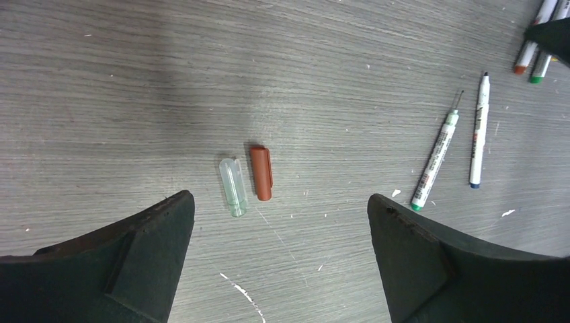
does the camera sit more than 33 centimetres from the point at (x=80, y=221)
no
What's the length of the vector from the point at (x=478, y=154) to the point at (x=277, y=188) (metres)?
0.237 metres
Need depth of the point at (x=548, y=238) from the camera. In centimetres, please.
48.5 centimetres
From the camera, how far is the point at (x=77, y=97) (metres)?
0.158 metres
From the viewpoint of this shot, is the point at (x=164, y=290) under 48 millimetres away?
no
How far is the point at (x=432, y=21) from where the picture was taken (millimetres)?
243 millimetres
